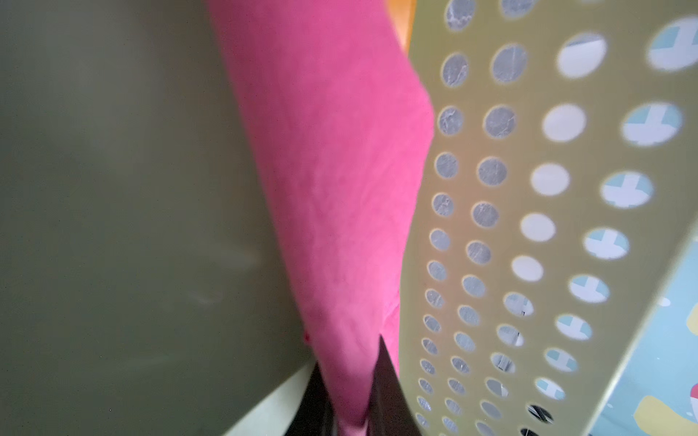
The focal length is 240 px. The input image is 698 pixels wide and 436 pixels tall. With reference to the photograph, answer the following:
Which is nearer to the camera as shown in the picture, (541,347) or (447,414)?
(541,347)

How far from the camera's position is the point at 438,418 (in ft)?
0.470

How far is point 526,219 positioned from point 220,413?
110 millimetres

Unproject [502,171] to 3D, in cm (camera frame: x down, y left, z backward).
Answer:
(-1.2, -4.9, -8.1)

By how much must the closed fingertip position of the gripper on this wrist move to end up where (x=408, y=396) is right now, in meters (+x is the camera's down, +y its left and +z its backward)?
(0.060, -0.036, -0.061)

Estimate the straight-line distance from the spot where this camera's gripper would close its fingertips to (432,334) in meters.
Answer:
0.052

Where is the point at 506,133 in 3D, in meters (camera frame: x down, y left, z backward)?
(-0.022, -0.048, -0.076)

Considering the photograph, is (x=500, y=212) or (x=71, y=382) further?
(x=500, y=212)

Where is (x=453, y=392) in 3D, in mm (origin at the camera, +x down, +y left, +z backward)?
(90, -53, -129)

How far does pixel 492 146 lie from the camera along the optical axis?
8.0 centimetres

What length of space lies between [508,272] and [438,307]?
0.038 meters

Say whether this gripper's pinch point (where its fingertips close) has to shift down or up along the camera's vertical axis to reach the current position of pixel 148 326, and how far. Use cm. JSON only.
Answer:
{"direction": "up", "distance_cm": 2.7}

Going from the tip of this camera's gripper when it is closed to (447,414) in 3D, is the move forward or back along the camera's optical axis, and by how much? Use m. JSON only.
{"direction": "forward", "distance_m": 0.043}

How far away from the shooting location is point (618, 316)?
73 mm

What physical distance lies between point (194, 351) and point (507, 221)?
0.101 metres

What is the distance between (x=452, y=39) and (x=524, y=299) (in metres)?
0.088

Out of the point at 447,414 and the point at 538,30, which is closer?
the point at 538,30

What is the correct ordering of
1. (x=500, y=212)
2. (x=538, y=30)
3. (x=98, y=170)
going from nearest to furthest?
1. (x=98, y=170)
2. (x=538, y=30)
3. (x=500, y=212)

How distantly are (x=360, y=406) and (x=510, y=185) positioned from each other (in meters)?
0.078

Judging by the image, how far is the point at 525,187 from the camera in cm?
7.8

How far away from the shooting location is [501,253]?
0.294 ft

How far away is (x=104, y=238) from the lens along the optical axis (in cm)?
4.4

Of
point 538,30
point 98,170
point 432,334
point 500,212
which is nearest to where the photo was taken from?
point 98,170

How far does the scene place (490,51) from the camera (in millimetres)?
72

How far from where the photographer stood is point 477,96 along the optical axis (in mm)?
78

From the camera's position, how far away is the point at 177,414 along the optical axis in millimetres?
62

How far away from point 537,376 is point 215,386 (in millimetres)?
115
